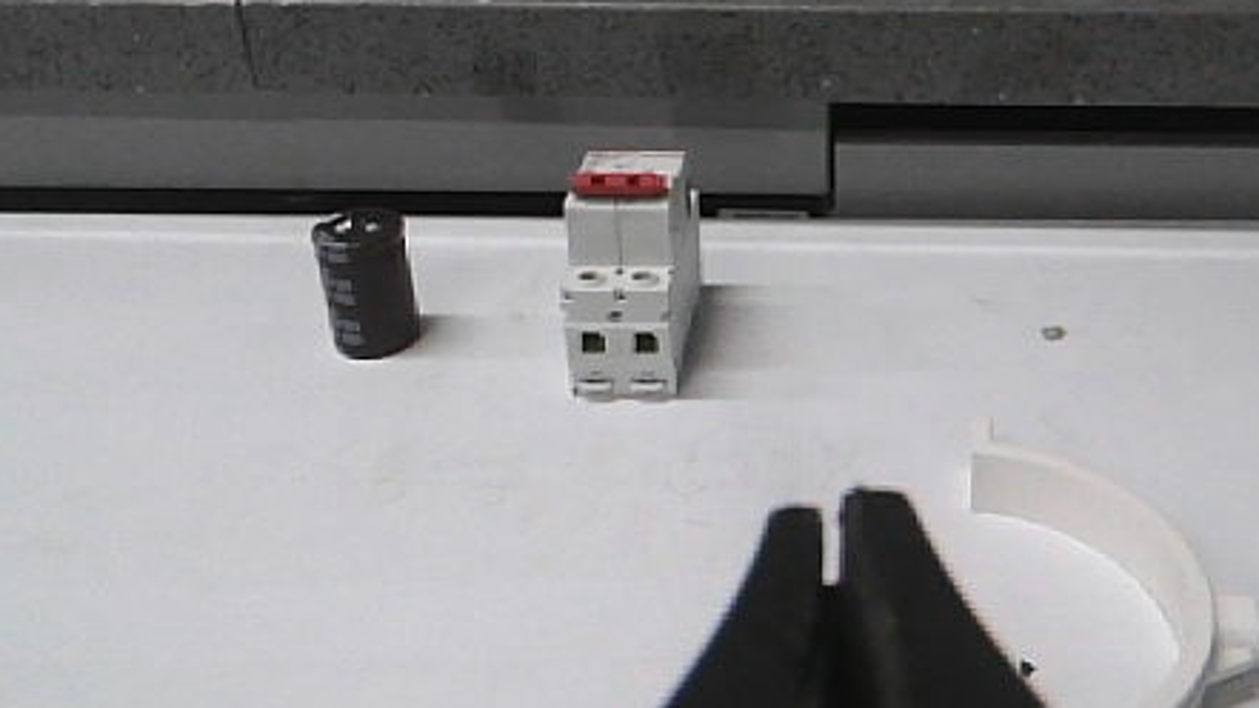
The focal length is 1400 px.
Query: If the robot finishes with the white breaker and moves on to the black cylinder located at (x=361, y=244), is its sideways motion in the image to the left or right?
Result: Left
Query: Turning the picture a quarter turn clockwise, is the white breaker then below or above the black cylinder located at (x=361, y=244)?
Result: Below
